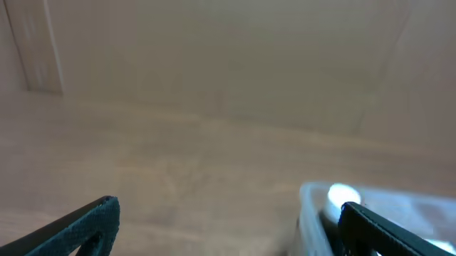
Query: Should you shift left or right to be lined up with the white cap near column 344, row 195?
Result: right
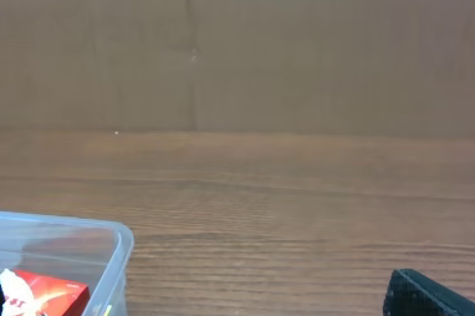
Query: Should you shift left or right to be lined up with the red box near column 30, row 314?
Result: left
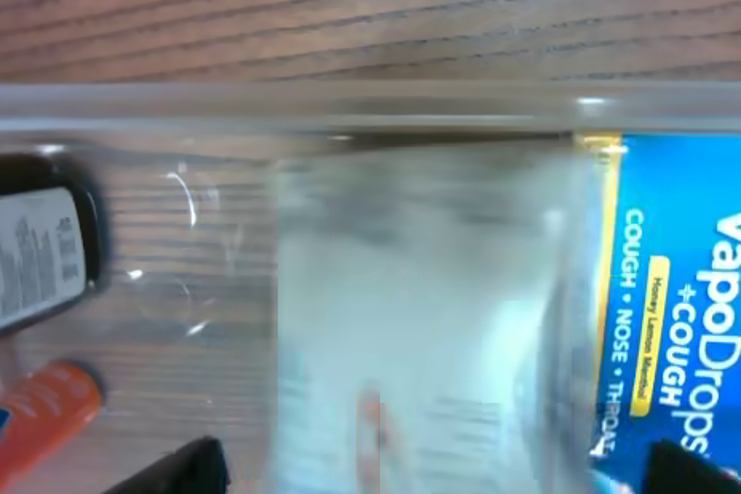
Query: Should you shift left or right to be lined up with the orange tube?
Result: left
